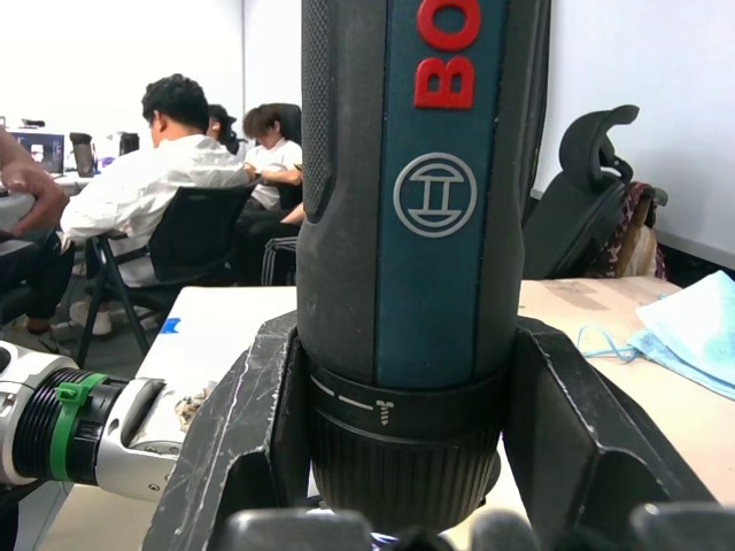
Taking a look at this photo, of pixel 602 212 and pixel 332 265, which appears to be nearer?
pixel 332 265

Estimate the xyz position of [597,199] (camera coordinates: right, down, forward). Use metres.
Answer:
(0.415, -0.138, 0.789)

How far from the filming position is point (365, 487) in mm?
77

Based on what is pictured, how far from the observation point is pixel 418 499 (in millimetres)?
77

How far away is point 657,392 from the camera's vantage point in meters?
0.449

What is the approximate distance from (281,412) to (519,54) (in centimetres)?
5.8

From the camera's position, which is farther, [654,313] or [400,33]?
[654,313]

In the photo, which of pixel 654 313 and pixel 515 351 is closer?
pixel 515 351

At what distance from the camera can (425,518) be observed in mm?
79

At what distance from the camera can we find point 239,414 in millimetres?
60

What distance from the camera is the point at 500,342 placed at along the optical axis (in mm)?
72

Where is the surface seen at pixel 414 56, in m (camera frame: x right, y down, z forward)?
(0.006, -0.029, 0.058)

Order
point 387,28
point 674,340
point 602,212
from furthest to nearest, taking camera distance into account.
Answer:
point 602,212 → point 674,340 → point 387,28

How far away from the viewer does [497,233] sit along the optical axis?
65mm

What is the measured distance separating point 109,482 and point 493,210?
0.839 feet

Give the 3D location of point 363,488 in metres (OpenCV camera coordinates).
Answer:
(0.000, 0.036, 0.077)

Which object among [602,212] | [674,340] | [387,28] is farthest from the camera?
[602,212]

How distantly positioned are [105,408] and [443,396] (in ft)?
0.776

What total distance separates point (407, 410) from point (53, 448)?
24.8 cm

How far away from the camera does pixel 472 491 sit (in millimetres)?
82

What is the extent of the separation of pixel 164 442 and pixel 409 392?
208 mm

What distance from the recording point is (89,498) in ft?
0.968
